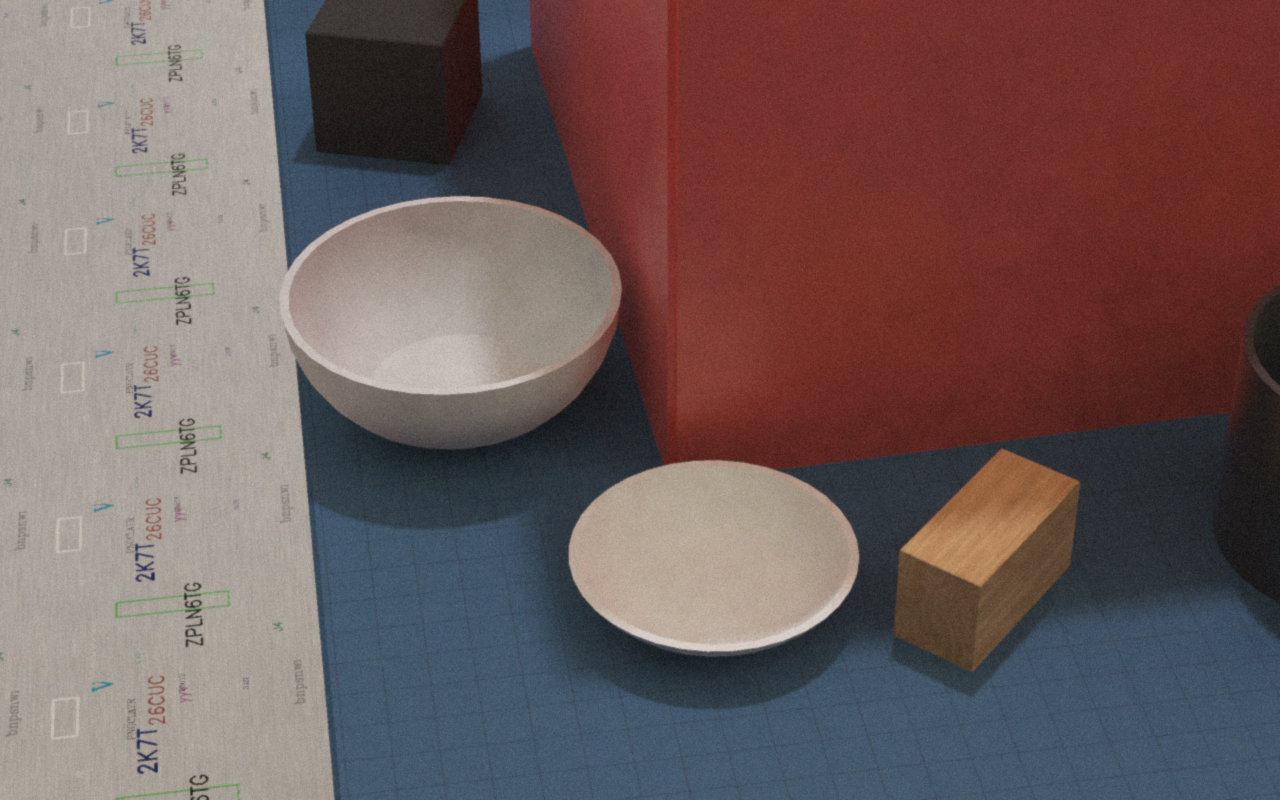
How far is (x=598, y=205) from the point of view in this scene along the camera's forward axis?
0.98 meters

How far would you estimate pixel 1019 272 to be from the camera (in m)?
0.87

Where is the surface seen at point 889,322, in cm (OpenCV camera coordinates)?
(8.1, -2.5, 86.9)

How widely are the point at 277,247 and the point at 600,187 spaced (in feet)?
4.49

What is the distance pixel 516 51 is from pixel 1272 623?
0.43 m

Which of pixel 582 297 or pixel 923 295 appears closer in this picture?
pixel 923 295

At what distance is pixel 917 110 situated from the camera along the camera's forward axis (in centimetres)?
82.0

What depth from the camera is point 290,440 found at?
6.856 feet

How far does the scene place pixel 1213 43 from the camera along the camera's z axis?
82.6 cm

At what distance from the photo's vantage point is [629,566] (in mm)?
852

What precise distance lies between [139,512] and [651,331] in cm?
119.9

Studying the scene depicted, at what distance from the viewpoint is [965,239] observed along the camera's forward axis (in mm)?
854

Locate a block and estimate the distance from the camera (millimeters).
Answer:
(985,559), 807 millimeters

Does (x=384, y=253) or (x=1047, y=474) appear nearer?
(x=1047, y=474)

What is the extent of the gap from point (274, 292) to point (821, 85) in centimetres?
148.6

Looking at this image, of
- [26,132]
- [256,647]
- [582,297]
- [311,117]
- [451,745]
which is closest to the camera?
[451,745]

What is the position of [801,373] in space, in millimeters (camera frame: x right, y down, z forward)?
(53, -9, 875)

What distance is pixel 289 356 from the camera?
2.18 meters
